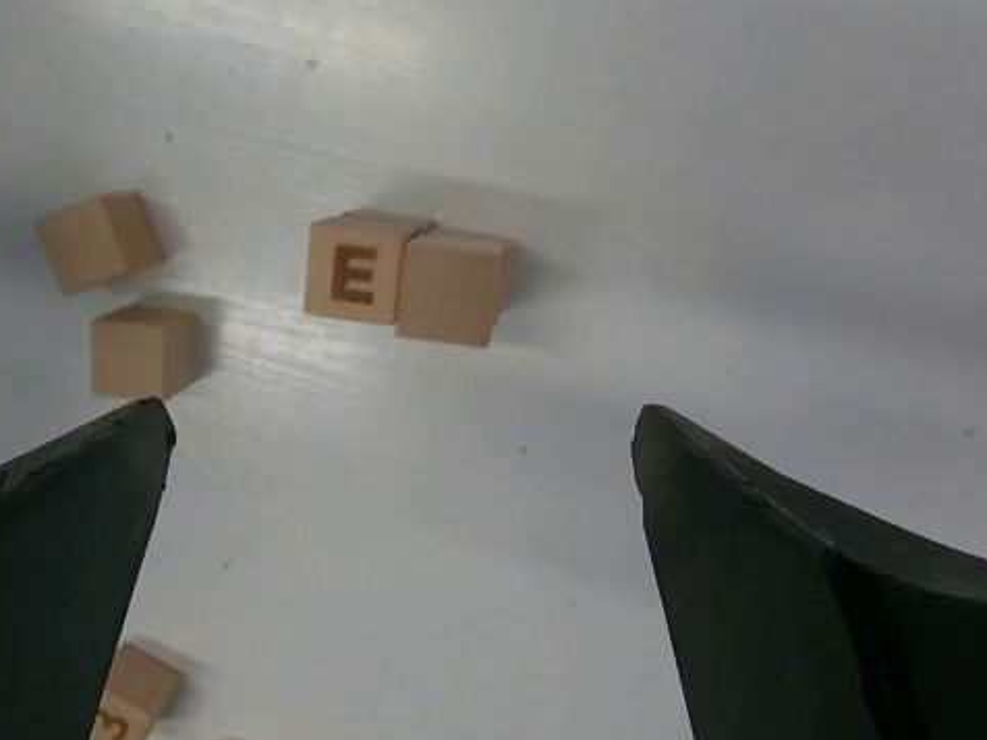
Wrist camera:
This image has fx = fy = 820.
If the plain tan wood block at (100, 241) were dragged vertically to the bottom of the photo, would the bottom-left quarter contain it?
yes

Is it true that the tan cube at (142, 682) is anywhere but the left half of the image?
no

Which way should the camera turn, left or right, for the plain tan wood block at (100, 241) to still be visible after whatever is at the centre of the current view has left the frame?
left

